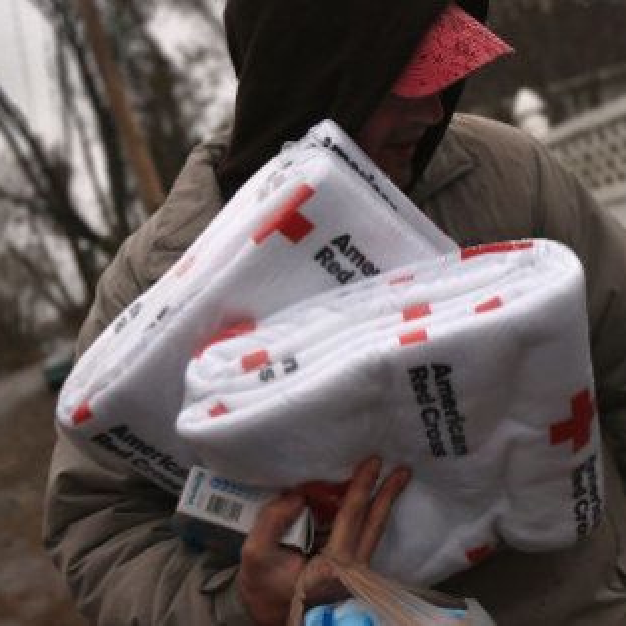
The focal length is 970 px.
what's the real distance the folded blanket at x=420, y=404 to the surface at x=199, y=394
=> The distance from the folded blanket at x=420, y=404 to the surface at x=199, y=394 is 0.200 metres.
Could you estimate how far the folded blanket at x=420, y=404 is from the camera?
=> The picture puts the folded blanket at x=420, y=404 at a depth of 0.883 metres.
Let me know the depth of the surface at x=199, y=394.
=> The camera is separated from the surface at x=199, y=394 by 0.875 metres.
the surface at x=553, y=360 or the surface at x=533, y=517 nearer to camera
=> From the camera's viewpoint, the closer of the surface at x=553, y=360 and the surface at x=533, y=517 is the surface at x=553, y=360.
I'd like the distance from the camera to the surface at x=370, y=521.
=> Along the camera's viewing axis, the surface at x=370, y=521 is 0.925 metres out.
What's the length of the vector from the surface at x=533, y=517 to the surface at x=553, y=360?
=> The surface at x=533, y=517 and the surface at x=553, y=360 are 0.220 metres apart.
